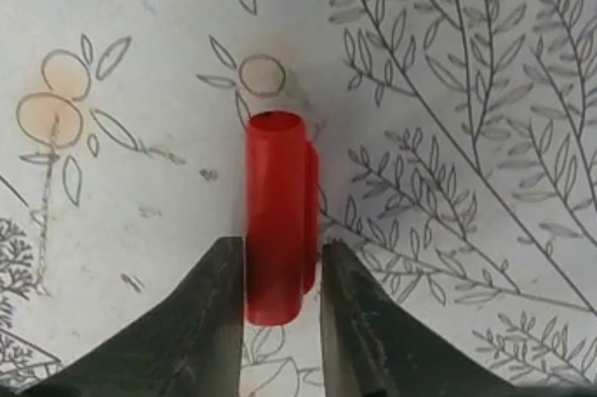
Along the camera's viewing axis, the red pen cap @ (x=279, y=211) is 5 inches out.
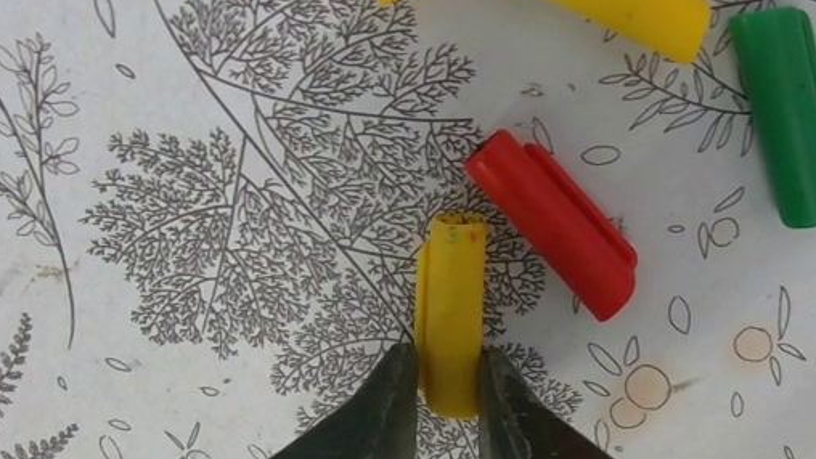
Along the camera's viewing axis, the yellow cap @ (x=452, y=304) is 5 inches out.
